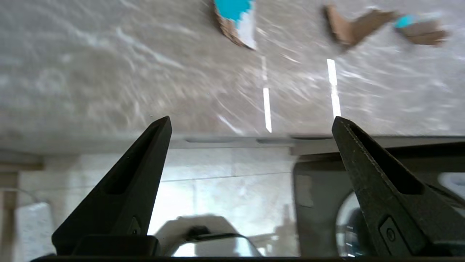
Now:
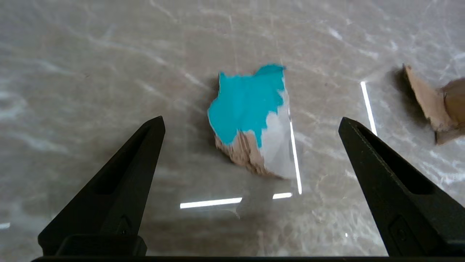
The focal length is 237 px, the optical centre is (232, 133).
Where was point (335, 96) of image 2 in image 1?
[282, 13]
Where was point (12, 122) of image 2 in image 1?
out of view
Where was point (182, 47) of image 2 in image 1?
out of view
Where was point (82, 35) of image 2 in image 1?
out of view
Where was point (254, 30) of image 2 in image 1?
out of view
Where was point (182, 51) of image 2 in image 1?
out of view
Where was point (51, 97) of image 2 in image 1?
out of view
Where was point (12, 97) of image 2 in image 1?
out of view
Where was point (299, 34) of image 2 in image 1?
out of view
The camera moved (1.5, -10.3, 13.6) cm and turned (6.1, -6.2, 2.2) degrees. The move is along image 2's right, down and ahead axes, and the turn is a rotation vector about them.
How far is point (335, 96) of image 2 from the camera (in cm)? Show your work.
Same point in image 1: (282, 13)
Lens distortion: small
Corrected for the turn = (282, 13) rotated by (-6.1, 6.2, -2.2) degrees = (302, 38)
Shift in y = 38 - 96 = -58 px
Pixels from centre = 38 - 133 = -95 px
Depth = (focal length · move down - pixels from centre · move ahead) / shift = (237 · (-10.3) - (-95) · 13.6) / (-58) = (-2441.1 - (-1292)) / (-58) = -1149.1 / (-58) = 19.8 cm
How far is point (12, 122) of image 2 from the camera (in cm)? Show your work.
Same point in image 1: out of view, so can't triangulate
Depth ≈ 11.2 cm
